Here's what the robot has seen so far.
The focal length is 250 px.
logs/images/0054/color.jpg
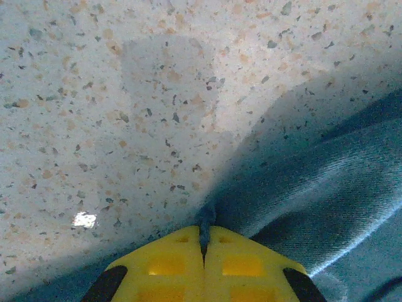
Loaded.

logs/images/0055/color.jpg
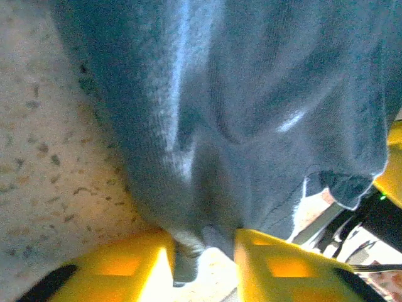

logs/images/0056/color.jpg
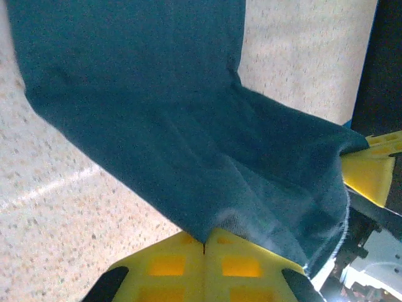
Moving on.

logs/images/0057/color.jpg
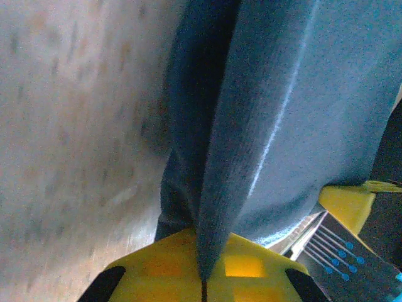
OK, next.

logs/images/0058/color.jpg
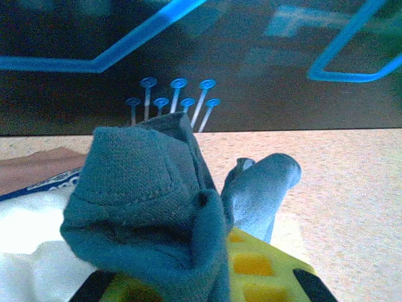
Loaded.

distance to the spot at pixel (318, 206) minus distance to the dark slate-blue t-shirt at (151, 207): 349 mm
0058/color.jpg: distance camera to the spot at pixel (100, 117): 338 mm
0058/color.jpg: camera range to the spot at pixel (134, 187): 67 mm
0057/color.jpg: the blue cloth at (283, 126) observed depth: 119 mm
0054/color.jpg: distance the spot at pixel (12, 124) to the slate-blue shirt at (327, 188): 109 mm
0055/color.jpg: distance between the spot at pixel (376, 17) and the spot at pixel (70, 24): 118 mm
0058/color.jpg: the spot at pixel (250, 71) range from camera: 298 mm
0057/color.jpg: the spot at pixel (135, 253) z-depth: 70 mm
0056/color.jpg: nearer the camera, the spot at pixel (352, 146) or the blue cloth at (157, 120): The spot at pixel (352, 146)
